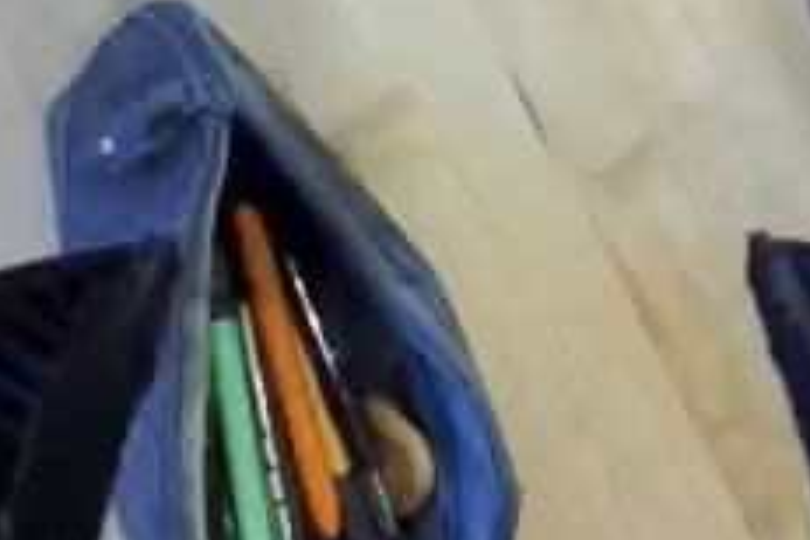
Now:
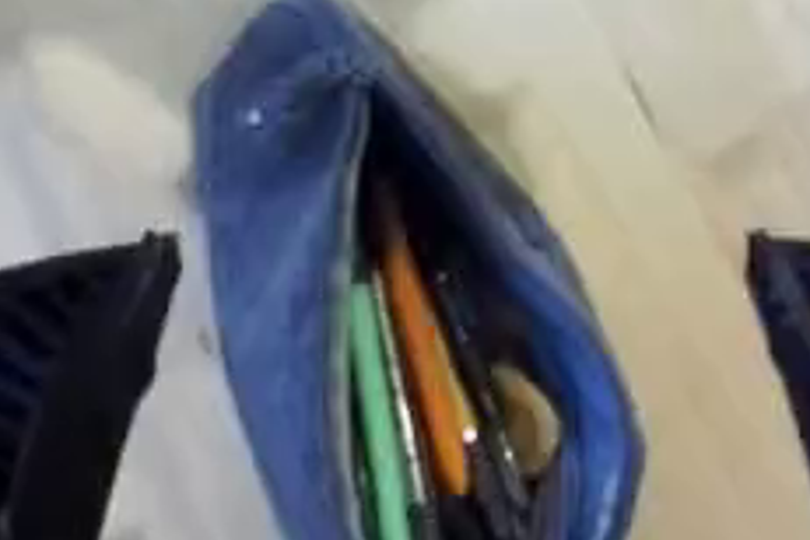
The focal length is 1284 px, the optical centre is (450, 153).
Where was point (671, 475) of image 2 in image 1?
[555, 507]
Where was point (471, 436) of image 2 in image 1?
[342, 477]
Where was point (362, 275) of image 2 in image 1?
[227, 309]
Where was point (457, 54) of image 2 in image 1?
[330, 61]
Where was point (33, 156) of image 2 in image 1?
out of view
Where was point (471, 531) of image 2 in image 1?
out of view
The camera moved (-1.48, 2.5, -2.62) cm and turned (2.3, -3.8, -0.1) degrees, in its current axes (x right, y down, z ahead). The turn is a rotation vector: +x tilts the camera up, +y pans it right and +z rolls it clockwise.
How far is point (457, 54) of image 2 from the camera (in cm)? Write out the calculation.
Match in image 1: (330, 61)
Lens distortion: small
With the camera's turn undone = (330, 61) rotated by (-2.3, 3.8, 0.1) degrees = (416, 113)
Shift in y = 113 - 54 = 59 px
Pixels from centre = 113 - 153 = -40 px
Depth = (focal length · move down - pixels from centre · move ahead) / shift = (1284 · 2.5 - (-40) · (-2.62)) / 59 = (3210 - 104.8) / 59 = 3105.2 / 59 = 52.6 cm
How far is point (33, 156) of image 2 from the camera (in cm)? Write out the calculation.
Match in image 1: out of view, so can't triangulate
Depth by eye ≈ 47.0 cm
